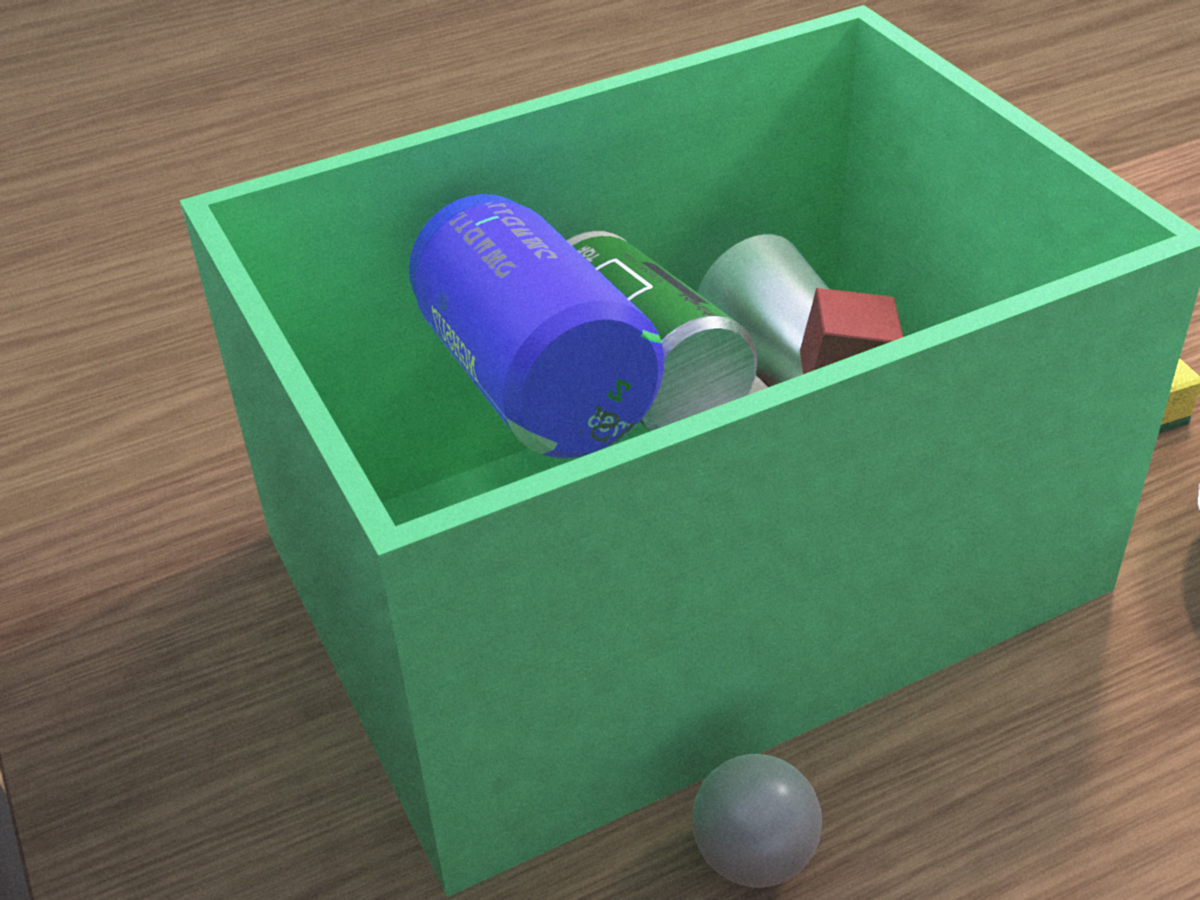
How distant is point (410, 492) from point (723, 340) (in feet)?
0.793

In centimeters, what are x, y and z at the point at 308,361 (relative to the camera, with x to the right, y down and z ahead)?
(-15.0, -4.6, 76.8)

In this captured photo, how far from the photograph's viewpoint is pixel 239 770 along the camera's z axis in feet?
2.365

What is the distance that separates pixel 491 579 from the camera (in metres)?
0.552

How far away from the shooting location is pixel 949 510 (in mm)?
667

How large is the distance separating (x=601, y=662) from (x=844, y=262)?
0.380m

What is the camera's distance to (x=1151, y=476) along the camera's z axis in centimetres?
84.6

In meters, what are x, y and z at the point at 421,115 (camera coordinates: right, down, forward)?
(-0.324, -0.607, 2.711)

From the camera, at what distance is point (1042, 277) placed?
0.734 m

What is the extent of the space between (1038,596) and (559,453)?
26.6cm

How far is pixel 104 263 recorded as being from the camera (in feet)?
7.871

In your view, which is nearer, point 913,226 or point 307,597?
point 307,597

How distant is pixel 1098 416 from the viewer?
678 millimetres

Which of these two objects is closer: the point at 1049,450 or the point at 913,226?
the point at 1049,450

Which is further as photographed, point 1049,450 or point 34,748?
point 34,748

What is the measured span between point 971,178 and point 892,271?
106mm

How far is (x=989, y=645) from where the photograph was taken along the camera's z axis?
29.84 inches
